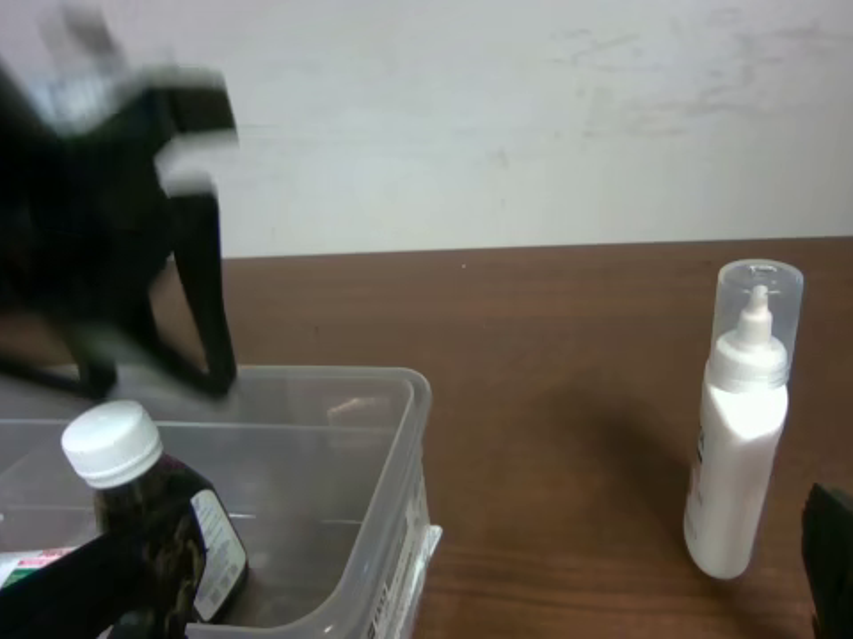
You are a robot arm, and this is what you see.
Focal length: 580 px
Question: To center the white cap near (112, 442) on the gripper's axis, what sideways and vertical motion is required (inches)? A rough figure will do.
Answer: 5 left, 2 down

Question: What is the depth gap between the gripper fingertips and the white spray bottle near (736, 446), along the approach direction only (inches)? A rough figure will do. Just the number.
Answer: 4

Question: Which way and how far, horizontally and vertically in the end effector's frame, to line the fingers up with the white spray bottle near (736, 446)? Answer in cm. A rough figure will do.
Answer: 10 right, 7 down

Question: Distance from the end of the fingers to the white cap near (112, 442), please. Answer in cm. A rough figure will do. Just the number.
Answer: 17

